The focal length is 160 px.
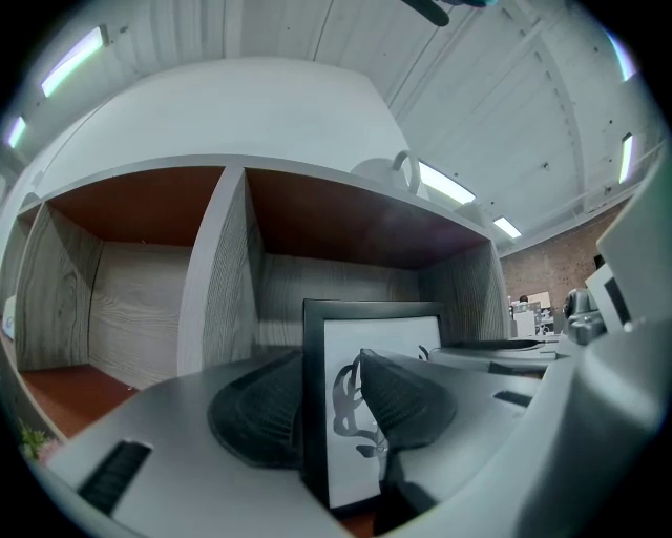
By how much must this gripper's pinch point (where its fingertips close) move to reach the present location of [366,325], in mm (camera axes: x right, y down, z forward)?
(16, -11, 9)

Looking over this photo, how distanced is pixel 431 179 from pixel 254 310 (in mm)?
1868

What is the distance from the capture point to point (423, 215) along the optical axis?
0.383ft

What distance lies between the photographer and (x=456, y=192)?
1449 millimetres

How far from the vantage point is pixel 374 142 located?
35.6 centimetres

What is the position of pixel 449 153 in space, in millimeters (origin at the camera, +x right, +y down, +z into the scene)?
(1357, -1402, 1387)

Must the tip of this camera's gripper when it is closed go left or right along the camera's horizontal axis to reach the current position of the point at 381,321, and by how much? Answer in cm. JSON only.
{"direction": "right", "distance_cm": 2.9}

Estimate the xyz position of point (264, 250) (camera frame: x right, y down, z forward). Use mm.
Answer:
(-86, -25, 180)

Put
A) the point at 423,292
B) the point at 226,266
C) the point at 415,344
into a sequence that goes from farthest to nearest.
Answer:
the point at 423,292
the point at 415,344
the point at 226,266

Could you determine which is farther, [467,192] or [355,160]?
[467,192]

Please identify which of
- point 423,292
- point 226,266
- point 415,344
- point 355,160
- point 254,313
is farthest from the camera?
point 355,160

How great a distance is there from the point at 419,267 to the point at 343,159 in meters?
0.27

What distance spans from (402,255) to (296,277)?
142mm

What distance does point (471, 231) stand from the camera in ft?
0.43

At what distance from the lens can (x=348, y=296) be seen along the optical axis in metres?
0.21

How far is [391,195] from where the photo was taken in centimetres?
10.0

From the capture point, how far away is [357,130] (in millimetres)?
353

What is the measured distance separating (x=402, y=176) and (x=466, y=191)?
81.07 inches

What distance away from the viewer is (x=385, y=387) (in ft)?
0.23

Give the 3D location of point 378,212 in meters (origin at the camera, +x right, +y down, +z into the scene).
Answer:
(0.033, -0.046, 0.117)

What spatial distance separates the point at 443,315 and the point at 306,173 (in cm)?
17.4

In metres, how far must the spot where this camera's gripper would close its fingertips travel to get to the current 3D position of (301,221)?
0.10

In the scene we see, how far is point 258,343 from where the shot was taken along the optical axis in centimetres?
16.5

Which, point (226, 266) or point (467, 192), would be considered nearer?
point (226, 266)

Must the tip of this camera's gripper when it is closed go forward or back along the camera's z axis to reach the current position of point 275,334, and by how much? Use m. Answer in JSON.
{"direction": "forward", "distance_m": 0.064}

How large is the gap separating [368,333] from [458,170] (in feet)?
8.43

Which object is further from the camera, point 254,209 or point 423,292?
point 423,292
